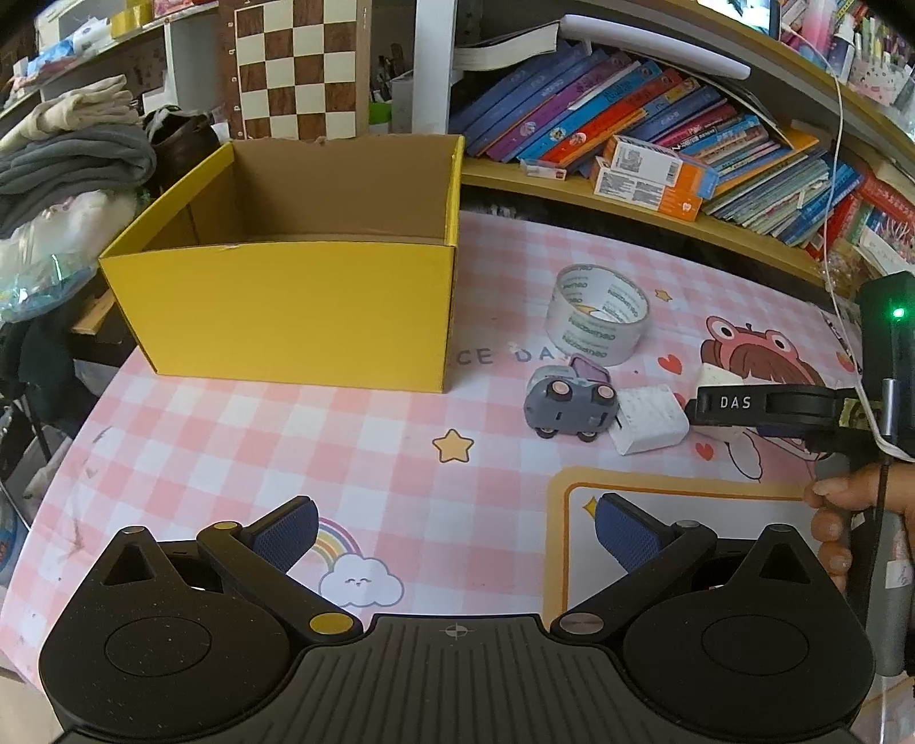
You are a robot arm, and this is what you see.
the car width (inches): 2.4
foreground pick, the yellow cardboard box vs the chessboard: yellow cardboard box
